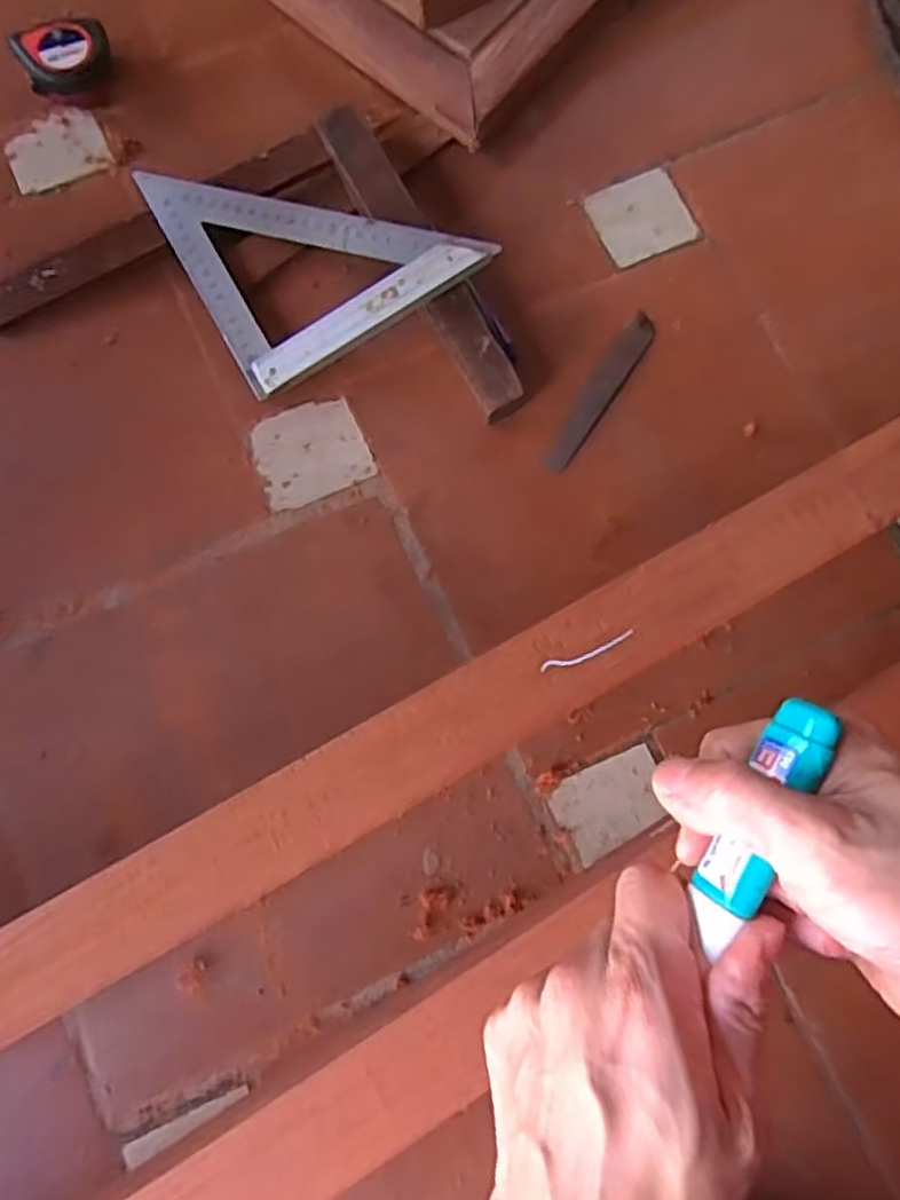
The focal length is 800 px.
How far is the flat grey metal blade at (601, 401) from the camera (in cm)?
56.9
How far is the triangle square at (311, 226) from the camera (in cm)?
55.3
